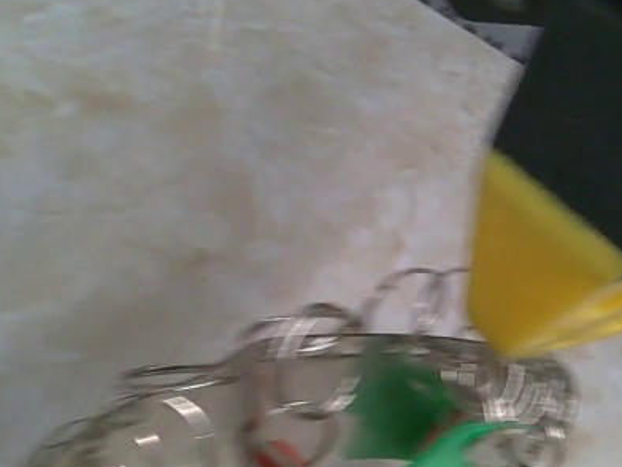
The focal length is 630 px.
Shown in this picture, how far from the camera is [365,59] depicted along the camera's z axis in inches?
19.98

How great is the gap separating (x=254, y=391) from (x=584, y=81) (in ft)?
0.287

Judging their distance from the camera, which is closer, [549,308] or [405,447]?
[549,308]

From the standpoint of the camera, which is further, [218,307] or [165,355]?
[218,307]

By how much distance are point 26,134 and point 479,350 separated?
31.1 centimetres

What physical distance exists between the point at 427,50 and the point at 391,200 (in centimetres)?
20.5

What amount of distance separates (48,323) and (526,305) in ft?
0.773

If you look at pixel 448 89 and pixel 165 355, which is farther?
pixel 448 89

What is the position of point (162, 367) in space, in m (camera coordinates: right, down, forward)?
(-0.067, 0.061, 0.285)

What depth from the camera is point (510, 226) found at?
11.2 centimetres

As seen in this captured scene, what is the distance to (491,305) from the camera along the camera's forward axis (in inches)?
4.78

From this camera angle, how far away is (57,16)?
44.2 cm

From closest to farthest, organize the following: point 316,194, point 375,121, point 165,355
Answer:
1. point 165,355
2. point 316,194
3. point 375,121

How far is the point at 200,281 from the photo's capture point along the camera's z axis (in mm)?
322

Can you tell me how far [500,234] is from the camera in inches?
4.50

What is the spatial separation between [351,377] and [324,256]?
222 millimetres

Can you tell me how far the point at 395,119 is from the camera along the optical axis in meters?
0.461

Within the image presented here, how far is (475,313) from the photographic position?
4.98 inches

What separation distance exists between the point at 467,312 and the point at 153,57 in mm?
364

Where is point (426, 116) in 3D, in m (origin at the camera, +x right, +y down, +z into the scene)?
(0.088, -0.088, 0.475)

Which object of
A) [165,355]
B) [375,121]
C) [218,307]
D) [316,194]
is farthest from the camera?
[375,121]

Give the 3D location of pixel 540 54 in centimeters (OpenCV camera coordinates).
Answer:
(4.1, -3.2, 11.2)

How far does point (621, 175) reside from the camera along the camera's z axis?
9.9 centimetres
